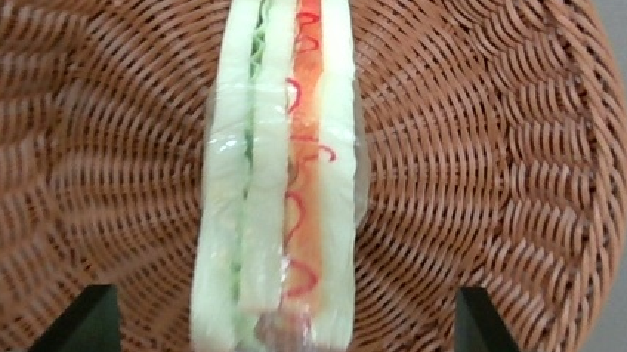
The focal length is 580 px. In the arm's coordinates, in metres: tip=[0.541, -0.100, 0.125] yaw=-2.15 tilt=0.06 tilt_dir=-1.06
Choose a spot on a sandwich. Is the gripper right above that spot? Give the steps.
Sandwich: pixel (277, 181)
Going straight down, the gripper lands at: (291, 295)
Error right in the image ≈ -0.005 m
Error up in the image ≈ 0.028 m
Image right, in the arm's axes = (cos(yaw), sin(yaw)) = (cos(-2.15), sin(-2.15)) = (-0.547, -0.837)
Image up, in the arm's axes = (-sin(yaw), cos(yaw)) = (0.837, -0.547)
Move = error right × image right + error up × image up = -0.005 × (-0.547, -0.837) + 0.028 × (0.837, -0.547) = (0.026, -0.011) m
Target = tip + move = (0.541, -0.100) + (0.026, -0.011) = (0.567, -0.111) m
Length of the move = √(0.026² + (-0.011)²) = 0.028 m
Lined up (within 0.02 m)? 0.028 ≥ 0.02, so no
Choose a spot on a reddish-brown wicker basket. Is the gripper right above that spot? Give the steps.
Reddish-brown wicker basket: pixel (479, 45)
Going straight down, the gripper lands at: (291, 295)
Error right in the image ≈ 0.084 m
Error up in the image ≈ 0.071 m
Image right, in the arm's axes = (cos(yaw), sin(yaw)) = (cos(-2.15), sin(-2.15)) = (-0.547, -0.837)
Image up, in the arm's axes = (-sin(yaw), cos(yaw)) = (0.837, -0.547)
Move = error right × image right + error up × image up = 0.084 × (-0.547, -0.837) + 0.071 × (0.837, -0.547) = (0.013, -0.109) m
Target = tip + move = (0.541, -0.100) + (0.013, -0.109) = (0.554, -0.209) m
Length of the move = √(0.013² + (-0.109)²) = 0.110 m
Lined up (within 0.02 m)? 0.110 ≥ 0.02, so no
